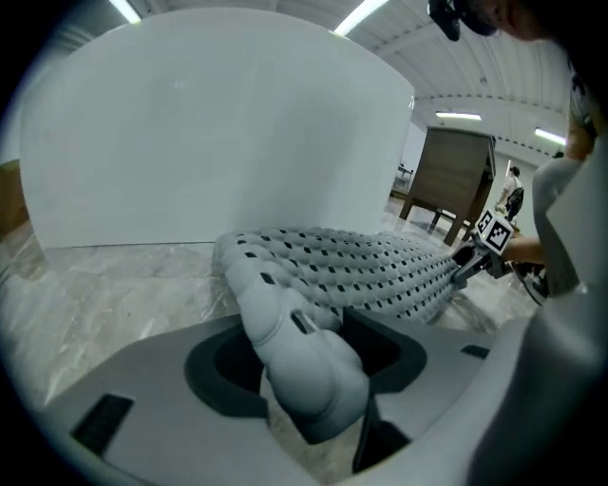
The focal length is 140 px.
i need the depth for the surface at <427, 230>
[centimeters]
Approx. 89.4 cm
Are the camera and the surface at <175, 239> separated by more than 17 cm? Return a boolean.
True
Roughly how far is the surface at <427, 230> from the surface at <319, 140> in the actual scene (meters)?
Approx. 1.079 m
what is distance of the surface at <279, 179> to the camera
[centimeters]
Approx. 29.8 cm
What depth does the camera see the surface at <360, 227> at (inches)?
Approx. 18.3 in
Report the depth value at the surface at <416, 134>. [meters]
Approx. 3.815 m
